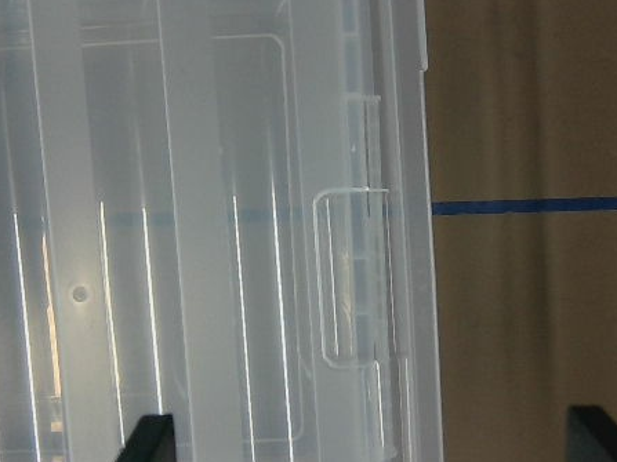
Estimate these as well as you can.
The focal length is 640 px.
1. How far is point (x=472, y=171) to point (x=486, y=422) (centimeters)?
19.6
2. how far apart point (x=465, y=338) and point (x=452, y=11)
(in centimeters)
24.8
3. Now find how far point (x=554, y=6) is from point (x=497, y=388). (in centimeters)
29.3
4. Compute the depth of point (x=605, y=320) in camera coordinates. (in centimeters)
49.4
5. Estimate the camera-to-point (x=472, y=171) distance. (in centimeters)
48.1
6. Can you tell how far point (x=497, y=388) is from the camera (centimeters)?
50.3
